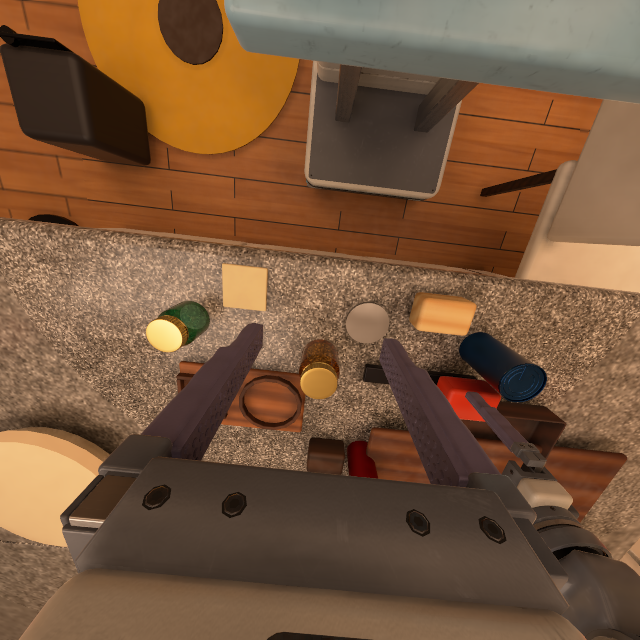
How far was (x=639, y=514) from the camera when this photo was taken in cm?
63.1

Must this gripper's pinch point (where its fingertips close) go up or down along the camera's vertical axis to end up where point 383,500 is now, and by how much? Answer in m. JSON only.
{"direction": "down", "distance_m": 0.024}

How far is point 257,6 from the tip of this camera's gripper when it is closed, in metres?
0.269

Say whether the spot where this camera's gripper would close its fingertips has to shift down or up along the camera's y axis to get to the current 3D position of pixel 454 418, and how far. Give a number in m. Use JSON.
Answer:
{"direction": "down", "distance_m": 0.023}

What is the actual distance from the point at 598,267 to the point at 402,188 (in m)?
0.717

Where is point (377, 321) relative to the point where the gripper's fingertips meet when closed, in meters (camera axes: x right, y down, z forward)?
(0.105, -0.012, 0.285)

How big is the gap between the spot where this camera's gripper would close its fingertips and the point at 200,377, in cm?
8.4

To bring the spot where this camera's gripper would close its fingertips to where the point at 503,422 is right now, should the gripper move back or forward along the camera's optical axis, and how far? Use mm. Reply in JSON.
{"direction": "forward", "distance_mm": 138}

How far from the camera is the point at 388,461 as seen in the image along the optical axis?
53.2 cm

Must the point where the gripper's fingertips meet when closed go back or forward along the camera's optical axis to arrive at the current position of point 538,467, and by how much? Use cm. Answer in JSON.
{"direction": "forward", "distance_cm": 9.2}

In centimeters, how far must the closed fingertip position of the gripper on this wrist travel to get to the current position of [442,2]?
27.9

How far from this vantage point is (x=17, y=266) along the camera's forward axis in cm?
44.1

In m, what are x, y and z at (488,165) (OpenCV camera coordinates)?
(0.792, -0.726, 1.149)

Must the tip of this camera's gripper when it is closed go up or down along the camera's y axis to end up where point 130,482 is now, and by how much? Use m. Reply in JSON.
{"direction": "down", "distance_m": 0.023}

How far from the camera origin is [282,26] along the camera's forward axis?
201 mm

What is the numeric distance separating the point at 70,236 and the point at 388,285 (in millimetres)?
560

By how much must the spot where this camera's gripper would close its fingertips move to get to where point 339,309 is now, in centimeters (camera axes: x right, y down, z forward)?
(3.5, -3.5, 28.9)

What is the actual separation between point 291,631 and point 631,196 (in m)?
0.961

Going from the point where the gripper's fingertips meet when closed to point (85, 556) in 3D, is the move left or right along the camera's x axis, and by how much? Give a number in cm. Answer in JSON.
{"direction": "left", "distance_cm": 3.9}

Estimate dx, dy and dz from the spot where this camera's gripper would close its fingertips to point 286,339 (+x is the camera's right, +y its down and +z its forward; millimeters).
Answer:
(-67, 23, 313)
